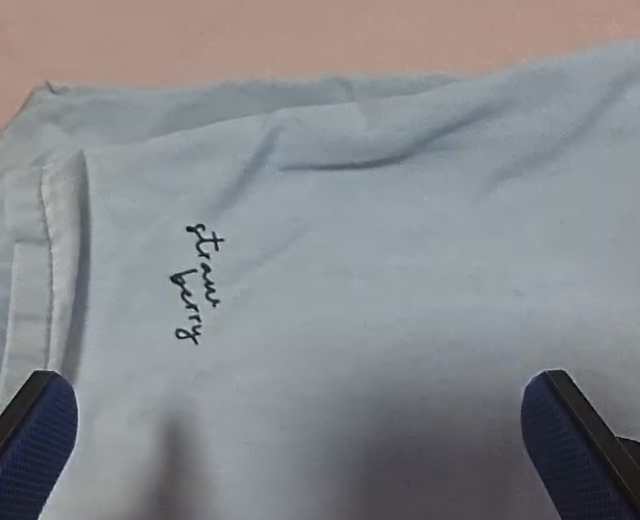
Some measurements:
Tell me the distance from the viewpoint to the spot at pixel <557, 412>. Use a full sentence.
Seen from the camera, the spot at pixel <557, 412> lies at a depth of 10.0cm.
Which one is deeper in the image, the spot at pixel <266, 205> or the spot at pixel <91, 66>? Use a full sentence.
Between the spot at pixel <91, 66> and the spot at pixel <266, 205>, the object deeper in the scene is the spot at pixel <91, 66>.
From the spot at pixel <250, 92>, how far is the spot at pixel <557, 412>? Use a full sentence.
distance from the spot at pixel <250, 92> to the spot at pixel <557, 412> is roughly 13.7cm
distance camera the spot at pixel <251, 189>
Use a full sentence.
In this image, the depth of the spot at pixel <251, 189> is roughly 17.9cm.
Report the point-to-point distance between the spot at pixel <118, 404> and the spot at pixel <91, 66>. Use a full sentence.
Between the spot at pixel <118, 404> and the spot at pixel <91, 66>, the distance is 15.1cm.
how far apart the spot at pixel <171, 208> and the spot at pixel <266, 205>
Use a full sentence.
The spot at pixel <171, 208> and the spot at pixel <266, 205> are 3.1cm apart.
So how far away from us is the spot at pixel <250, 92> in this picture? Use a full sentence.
The depth of the spot at pixel <250, 92> is 19.1cm.
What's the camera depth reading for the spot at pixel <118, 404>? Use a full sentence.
The distance between the lens and the spot at pixel <118, 404> is 17.6cm.
